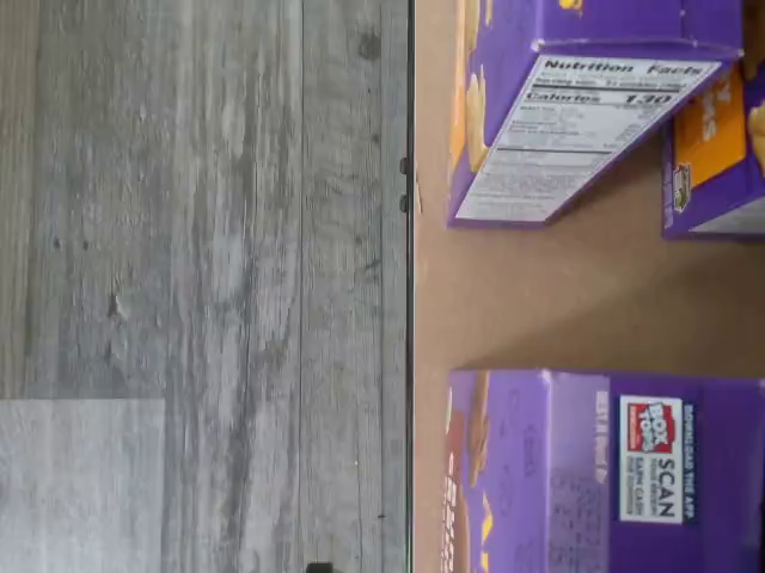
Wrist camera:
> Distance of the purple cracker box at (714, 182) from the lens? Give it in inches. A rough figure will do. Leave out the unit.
12
